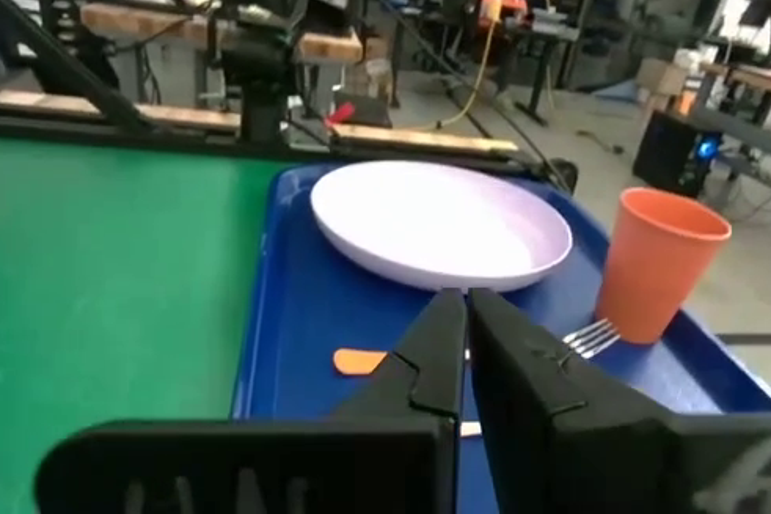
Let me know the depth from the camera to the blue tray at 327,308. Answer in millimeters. 379 millimeters
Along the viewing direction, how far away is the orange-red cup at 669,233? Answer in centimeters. 35.8 centimeters
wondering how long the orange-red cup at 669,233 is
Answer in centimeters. 11.5 centimeters
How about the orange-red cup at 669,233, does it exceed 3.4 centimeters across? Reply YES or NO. YES
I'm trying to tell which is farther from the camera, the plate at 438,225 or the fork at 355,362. The plate
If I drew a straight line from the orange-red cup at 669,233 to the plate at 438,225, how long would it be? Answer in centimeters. 23.5 centimeters
